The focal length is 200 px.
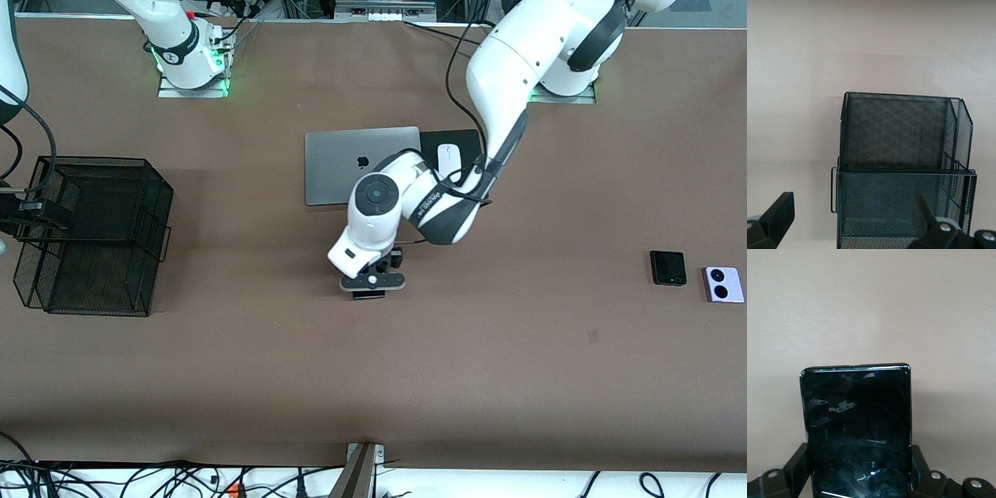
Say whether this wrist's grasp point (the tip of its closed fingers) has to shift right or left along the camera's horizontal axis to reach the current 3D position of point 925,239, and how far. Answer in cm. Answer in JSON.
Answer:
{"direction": "right", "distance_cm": 3.9}

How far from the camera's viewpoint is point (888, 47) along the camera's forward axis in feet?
1.51

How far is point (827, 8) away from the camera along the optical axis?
44.1 centimetres

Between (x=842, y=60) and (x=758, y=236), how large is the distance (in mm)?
416

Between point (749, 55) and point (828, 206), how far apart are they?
40.5 cm

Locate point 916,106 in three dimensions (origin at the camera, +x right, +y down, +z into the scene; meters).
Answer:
(0.107, -0.044, 0.482)

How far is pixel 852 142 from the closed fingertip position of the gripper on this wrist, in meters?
0.32

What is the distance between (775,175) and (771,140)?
89 millimetres

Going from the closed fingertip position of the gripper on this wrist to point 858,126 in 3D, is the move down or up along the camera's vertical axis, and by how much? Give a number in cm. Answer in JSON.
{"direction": "up", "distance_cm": 5.6}

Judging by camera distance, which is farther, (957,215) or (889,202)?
(889,202)

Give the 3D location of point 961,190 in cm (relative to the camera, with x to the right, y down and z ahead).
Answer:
(17.5, 12.8, 38.9)

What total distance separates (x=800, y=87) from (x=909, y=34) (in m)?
0.28

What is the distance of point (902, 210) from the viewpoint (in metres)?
0.52

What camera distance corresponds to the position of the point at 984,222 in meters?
0.54

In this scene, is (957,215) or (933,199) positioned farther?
(933,199)

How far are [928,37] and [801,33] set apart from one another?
288mm

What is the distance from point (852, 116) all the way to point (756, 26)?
294 mm

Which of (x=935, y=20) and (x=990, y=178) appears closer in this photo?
(x=935, y=20)

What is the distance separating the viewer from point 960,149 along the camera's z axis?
41.4cm

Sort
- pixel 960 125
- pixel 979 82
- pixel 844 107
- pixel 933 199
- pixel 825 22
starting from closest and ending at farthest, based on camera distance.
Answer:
pixel 844 107, pixel 960 125, pixel 825 22, pixel 979 82, pixel 933 199

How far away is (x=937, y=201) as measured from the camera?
0.52 metres

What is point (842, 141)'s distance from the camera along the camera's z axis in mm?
374

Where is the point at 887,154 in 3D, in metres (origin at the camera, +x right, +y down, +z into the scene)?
(0.039, 0.073, 0.495)

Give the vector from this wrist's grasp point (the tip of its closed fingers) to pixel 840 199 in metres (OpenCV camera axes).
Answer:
(-0.043, 0.077, 0.204)

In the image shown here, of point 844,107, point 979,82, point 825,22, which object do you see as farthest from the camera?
point 979,82

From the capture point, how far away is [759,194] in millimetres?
493

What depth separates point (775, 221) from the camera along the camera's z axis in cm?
11.6
